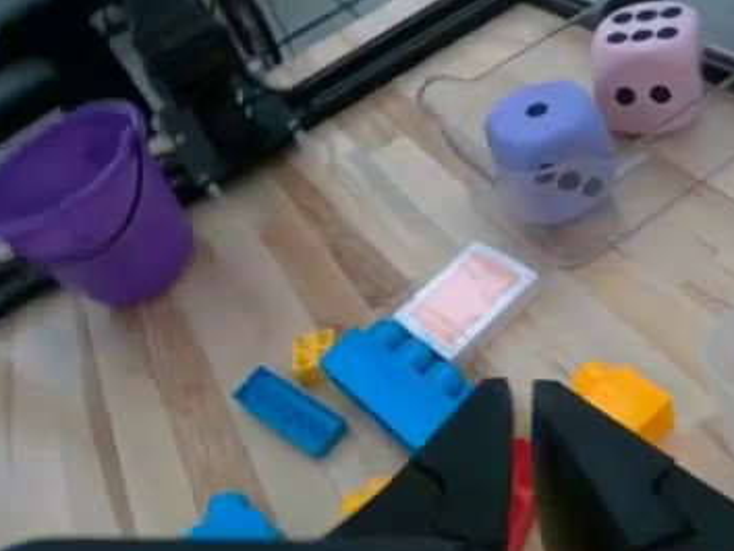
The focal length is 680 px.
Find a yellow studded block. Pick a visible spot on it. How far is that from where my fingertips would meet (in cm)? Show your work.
Where the fingertips would meet: at (524, 404), depth ≈ 10.9 cm
Yellow studded block: at (314, 342), depth ≈ 50.2 cm
Forward = object depth − fingertip depth = 50.2 − 10.9 = 39.3 cm
Right of the fingertips ≈ -11.9 cm
Down from the fingertips ≈ 2.1 cm
Distance = √(forward² + right² + down²) = √(39.3² + (-11.9)² + 2.1²) = 41.1 cm
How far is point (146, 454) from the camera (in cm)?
50.6
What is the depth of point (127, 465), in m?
0.503
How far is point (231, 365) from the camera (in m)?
0.540
